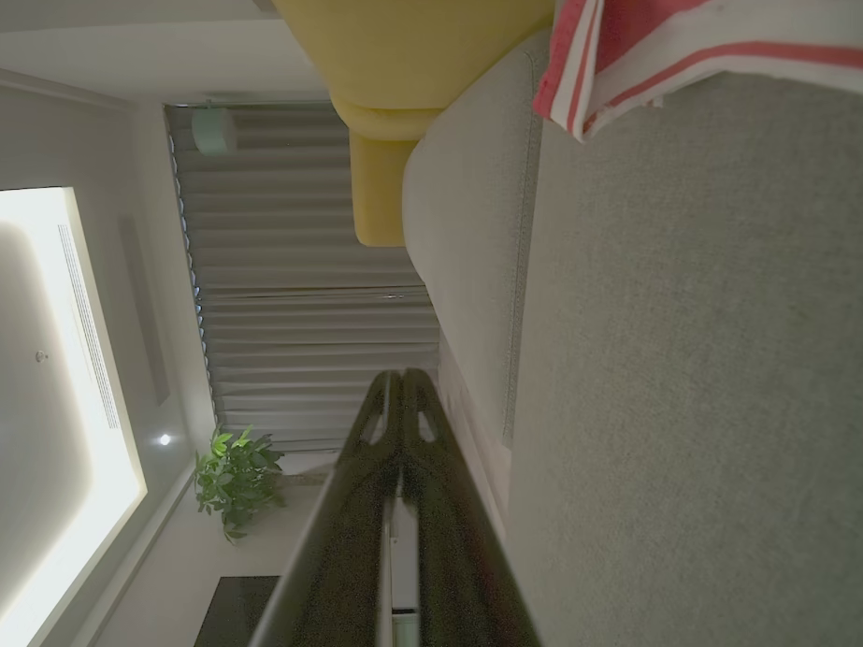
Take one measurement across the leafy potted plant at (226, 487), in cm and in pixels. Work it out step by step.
True size ≈ 70.0 cm
Endpoints: (200, 508), (273, 451)
Size in pixels = sqrt((273 - 200)^2 + (508 - 451)^2) = 93 px
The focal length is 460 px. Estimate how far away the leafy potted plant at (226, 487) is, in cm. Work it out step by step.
Distance from the camera = focal length * true size / size in pixels = 460 * 70.0 / 93 = 346.2 cm
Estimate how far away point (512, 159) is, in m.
0.543
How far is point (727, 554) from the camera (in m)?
0.158
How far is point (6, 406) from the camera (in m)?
2.453
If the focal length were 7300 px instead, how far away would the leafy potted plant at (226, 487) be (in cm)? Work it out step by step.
Distance from the camera = focal length * true size / size in pixels = 7300 * 70.0 / 93 = 5494.6 cm
